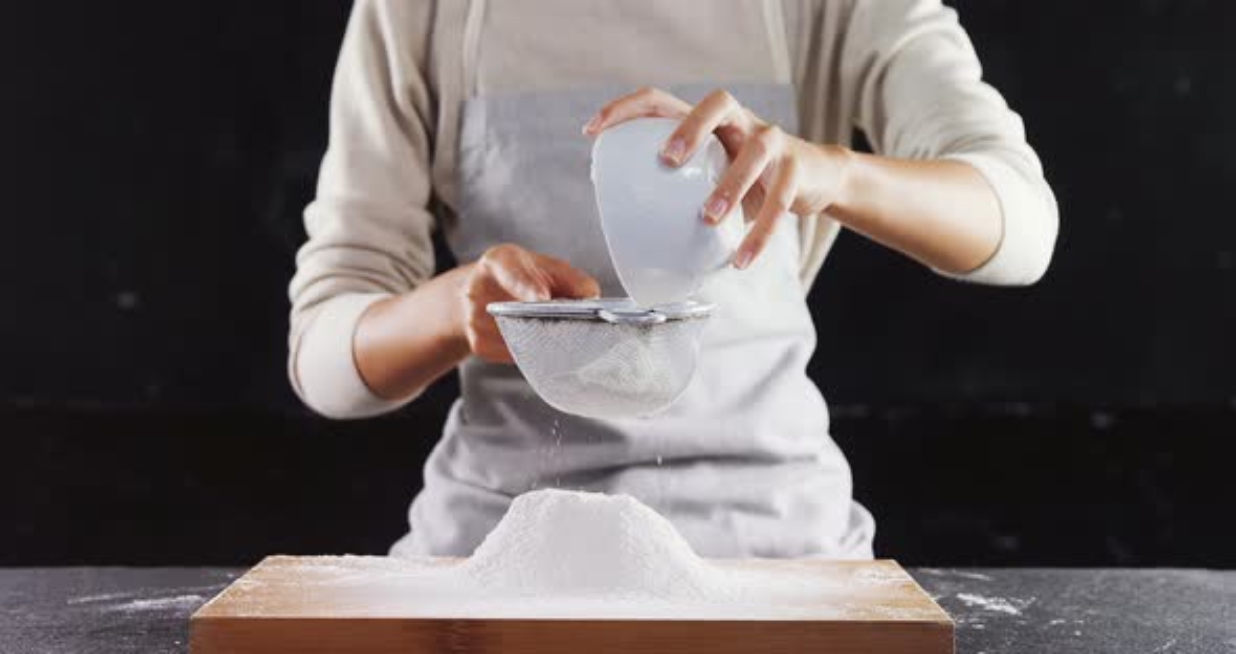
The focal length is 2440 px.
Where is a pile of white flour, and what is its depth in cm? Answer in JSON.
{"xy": [591, 552], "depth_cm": 147.5}
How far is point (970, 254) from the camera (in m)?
1.731
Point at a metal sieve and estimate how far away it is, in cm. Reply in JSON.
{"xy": [604, 353], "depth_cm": 150.1}
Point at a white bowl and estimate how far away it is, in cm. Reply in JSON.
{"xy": [660, 212], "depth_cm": 141.1}
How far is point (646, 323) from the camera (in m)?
1.486
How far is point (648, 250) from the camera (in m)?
1.424
